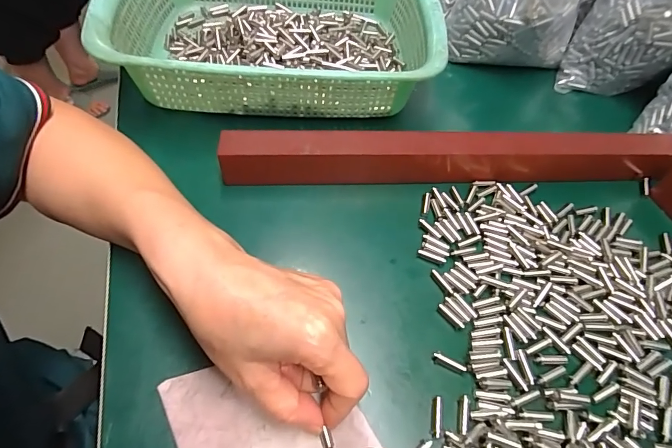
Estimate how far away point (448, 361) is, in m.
0.248
